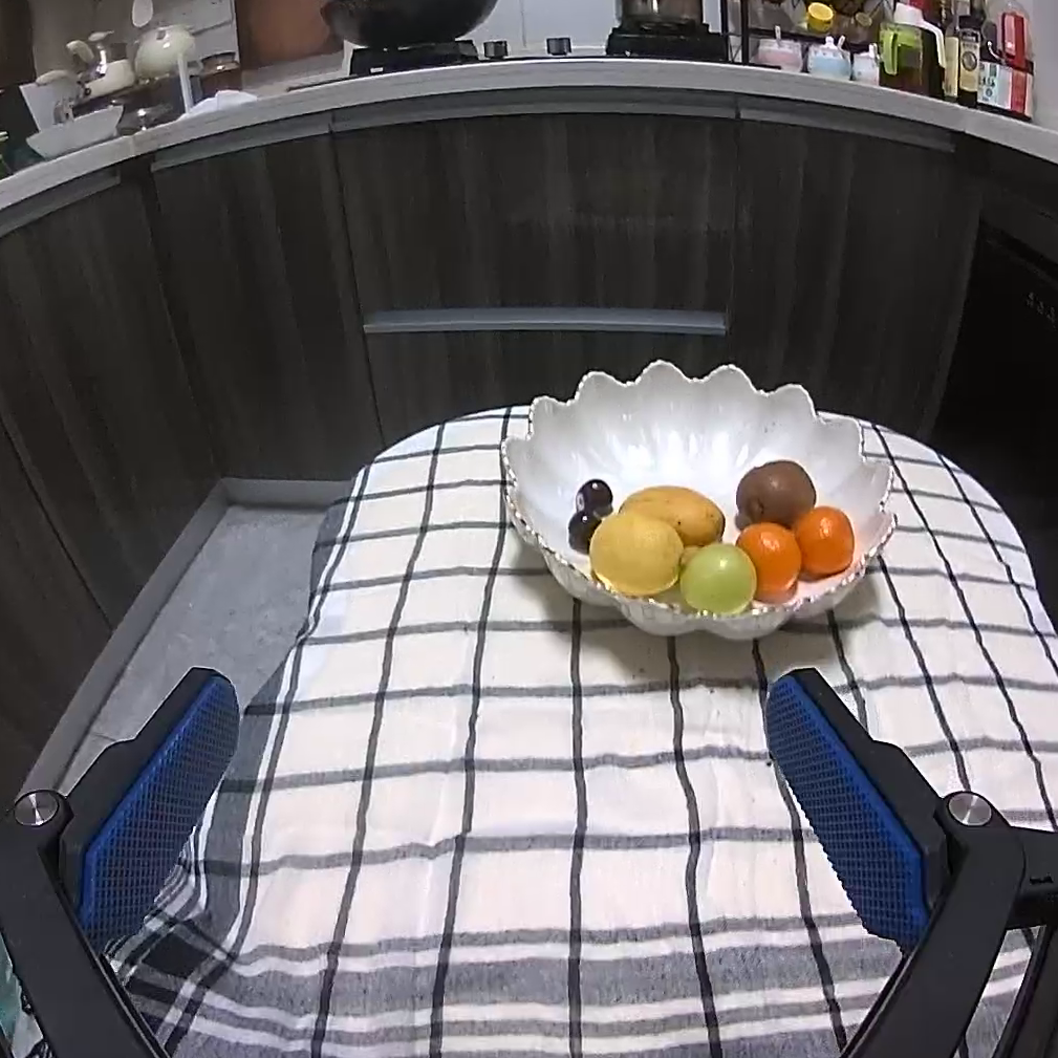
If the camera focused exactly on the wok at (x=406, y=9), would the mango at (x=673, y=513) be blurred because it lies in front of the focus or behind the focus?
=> in front of the focus
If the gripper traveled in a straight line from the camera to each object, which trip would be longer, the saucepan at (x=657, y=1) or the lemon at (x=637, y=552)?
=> the saucepan
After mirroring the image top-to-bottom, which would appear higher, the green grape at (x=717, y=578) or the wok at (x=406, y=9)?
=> the green grape
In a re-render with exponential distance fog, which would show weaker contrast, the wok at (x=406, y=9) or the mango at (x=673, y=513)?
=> the wok
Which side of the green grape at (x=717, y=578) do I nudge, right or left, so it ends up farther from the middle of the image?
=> left
